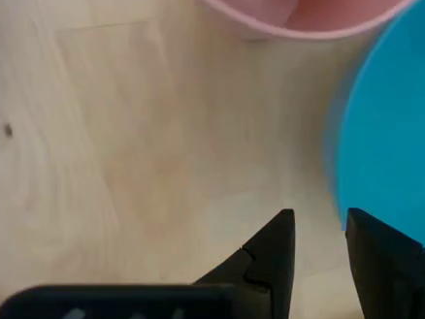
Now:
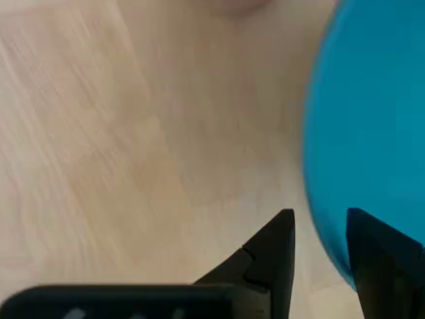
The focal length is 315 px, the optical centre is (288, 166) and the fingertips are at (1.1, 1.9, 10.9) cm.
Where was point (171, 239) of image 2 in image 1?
[185, 227]
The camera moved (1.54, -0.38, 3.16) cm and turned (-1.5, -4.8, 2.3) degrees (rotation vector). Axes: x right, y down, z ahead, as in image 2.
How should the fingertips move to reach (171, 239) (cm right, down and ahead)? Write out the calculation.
In image 1: (185, 227)
Lens distortion: small
With the camera's turn undone = (185, 227) rotated by (1.5, 4.8, -2.3) degrees = (216, 221)
Shift in x = 216 - 171 = 45 px
Pixels from centre = 216 - 288 = -72 px
Depth = (focal length * move right - pixels from centre * move ahead) / shift = (315 * 1.54 - (-72) * 3.16) / 45 = (485.1 - (-227.52)) / 45 = 712.62 / 45 = 15.8 cm
Right of the camera = (x - centre x) * depth / focal length = (171 - 288) * 15.8 / 315 = -5.9 cm
Down from the camera = (y - centre y) * depth / focal length = (239 - 166) * 15.8 / 315 = 3.7 cm
Offset = (right, down, depth) - fingertips = (-5.9, 3.7, 15.8) - (1.1, 1.9, 10.9) = (-7.0, 1.8, 4.9) cm
Between the fingers? no
